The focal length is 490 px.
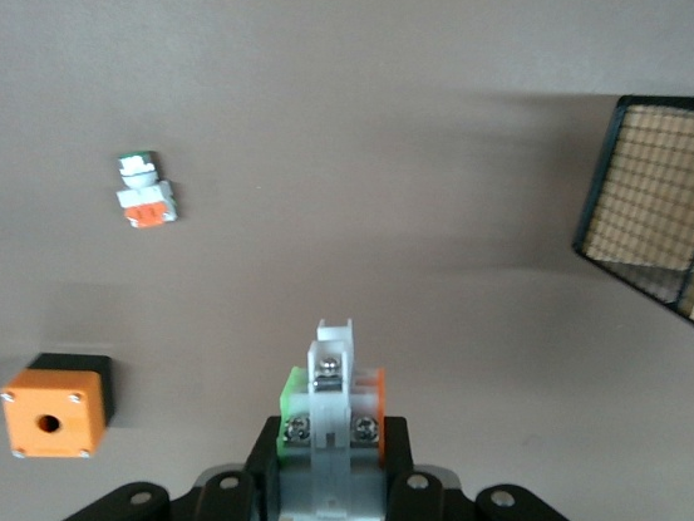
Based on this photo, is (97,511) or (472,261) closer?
(97,511)

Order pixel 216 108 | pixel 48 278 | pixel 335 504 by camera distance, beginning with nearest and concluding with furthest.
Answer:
pixel 335 504 → pixel 216 108 → pixel 48 278

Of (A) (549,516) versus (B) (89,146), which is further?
(B) (89,146)

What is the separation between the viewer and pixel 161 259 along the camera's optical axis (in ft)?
1.565

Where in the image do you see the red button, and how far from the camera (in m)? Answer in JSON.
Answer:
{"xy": [334, 404], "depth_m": 0.132}

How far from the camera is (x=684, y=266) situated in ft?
1.194

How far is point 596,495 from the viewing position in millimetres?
626

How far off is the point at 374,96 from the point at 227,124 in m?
0.133

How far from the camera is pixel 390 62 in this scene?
431 millimetres

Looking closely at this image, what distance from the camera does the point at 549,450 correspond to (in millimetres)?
593

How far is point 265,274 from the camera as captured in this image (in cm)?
48.9

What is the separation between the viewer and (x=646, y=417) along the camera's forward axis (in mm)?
587

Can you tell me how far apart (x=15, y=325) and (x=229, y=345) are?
0.208 m

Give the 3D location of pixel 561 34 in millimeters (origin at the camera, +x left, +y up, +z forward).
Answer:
(-192, 202, 432)

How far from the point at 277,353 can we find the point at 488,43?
36.4 centimetres

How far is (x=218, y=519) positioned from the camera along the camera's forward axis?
0.099 meters

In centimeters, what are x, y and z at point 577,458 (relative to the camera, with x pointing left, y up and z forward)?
(-29.7, -25.5, 60.2)

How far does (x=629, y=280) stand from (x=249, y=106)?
14.74 inches
